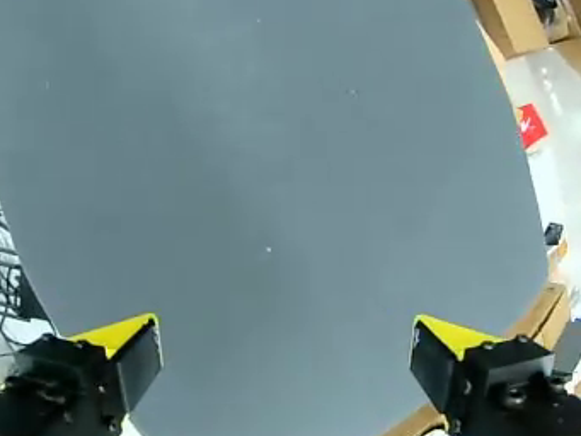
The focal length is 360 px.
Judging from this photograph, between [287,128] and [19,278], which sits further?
[19,278]

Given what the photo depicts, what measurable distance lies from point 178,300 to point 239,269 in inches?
2.89

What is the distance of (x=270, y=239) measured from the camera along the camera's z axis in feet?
1.250

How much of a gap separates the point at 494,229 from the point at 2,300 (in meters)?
1.255

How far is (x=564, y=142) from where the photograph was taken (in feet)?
5.340

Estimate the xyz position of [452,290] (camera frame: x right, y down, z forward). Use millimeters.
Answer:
(228, 106, 465)

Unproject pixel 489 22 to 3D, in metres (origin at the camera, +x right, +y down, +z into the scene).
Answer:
(0.927, -0.865, 1.275)

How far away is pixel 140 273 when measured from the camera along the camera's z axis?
34.4cm

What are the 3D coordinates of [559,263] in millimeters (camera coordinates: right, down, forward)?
(1288, 250, 1357)

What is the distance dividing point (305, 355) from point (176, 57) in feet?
1.201

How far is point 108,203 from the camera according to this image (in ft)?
1.082

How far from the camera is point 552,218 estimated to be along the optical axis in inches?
48.95

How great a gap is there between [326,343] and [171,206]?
0.780 feet

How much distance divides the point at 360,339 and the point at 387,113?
11.06 inches

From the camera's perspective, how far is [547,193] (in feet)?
3.989

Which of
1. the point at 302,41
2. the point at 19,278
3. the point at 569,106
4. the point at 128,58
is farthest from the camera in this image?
the point at 569,106

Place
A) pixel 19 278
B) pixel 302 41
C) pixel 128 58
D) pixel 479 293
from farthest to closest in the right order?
pixel 19 278
pixel 479 293
pixel 302 41
pixel 128 58

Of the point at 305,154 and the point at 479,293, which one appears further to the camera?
the point at 479,293

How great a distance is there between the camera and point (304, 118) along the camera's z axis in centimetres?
38.1

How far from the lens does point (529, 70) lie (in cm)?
149.3

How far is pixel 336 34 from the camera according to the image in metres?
0.384

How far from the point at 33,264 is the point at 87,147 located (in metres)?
0.142

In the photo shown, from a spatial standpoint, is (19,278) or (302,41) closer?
(302,41)
